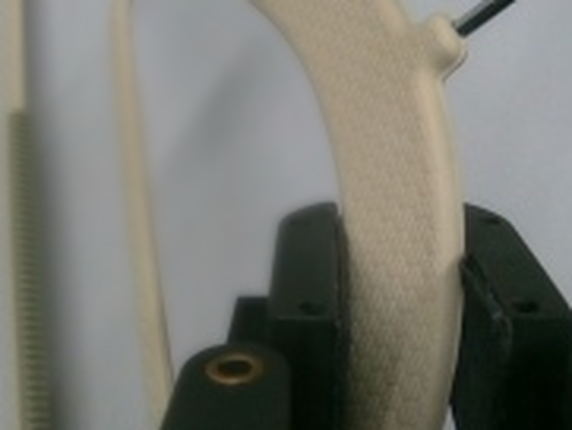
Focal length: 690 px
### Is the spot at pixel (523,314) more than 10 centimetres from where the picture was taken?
no

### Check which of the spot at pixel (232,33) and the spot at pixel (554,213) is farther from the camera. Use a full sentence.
Of the pair the spot at pixel (232,33) and the spot at pixel (554,213), the one farther out is the spot at pixel (232,33).

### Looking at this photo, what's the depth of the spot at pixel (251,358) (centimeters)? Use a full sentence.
From the viewpoint of this photo, the spot at pixel (251,358) is 7.1 centimetres away.

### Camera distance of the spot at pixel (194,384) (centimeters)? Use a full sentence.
The z-distance from the camera to the spot at pixel (194,384) is 6.8 centimetres.

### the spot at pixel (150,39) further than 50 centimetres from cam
no

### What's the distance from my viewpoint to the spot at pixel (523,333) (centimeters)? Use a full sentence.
The distance from the camera to the spot at pixel (523,333) is 7.1 centimetres.

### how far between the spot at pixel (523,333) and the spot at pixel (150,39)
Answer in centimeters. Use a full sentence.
The straight-line distance between the spot at pixel (523,333) and the spot at pixel (150,39) is 17.5 centimetres.

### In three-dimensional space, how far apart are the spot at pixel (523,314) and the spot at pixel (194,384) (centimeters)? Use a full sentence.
Between the spot at pixel (523,314) and the spot at pixel (194,384), the distance is 3.5 centimetres.

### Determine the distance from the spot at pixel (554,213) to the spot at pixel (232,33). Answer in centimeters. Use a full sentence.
The segment joining the spot at pixel (554,213) and the spot at pixel (232,33) has a length of 11.1 centimetres.

